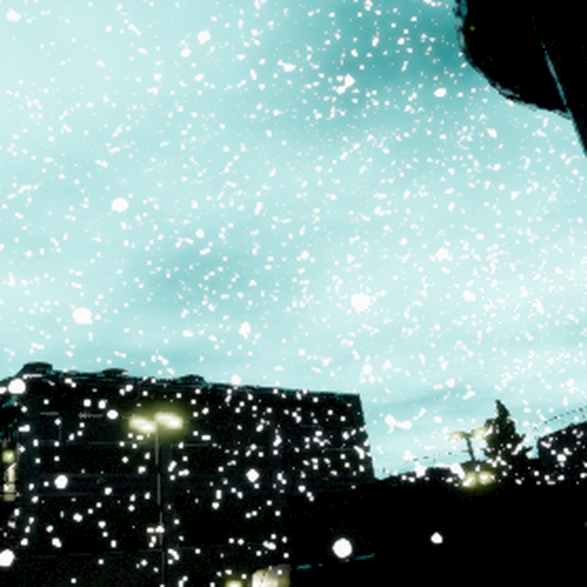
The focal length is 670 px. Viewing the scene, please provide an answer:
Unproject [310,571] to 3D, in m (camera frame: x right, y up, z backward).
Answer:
(0.21, -4.55, -11.11)

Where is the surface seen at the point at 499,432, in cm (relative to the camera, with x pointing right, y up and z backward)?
(1863, -1293, -6471)

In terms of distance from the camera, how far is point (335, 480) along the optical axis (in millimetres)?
46699

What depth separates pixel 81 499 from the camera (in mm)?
35708

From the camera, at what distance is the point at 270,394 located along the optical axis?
145 feet

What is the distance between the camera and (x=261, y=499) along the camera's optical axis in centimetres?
4258

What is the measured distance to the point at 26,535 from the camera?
3312 centimetres

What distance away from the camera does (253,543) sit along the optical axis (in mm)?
40670

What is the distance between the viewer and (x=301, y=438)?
4660 cm

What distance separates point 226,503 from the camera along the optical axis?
4095 centimetres

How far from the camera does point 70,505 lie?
35225 mm

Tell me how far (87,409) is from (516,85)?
109 feet

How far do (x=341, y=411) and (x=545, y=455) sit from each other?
75.0 ft

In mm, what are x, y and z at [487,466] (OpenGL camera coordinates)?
(18487, -16988, -68397)

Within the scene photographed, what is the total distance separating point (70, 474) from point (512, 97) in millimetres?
32467
